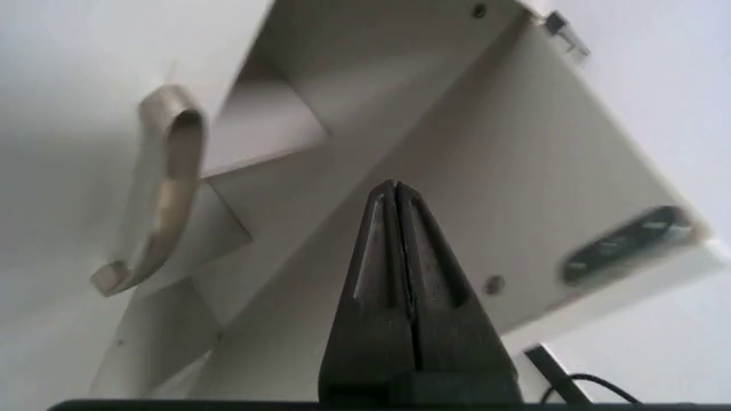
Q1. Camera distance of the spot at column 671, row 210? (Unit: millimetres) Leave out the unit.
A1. 188

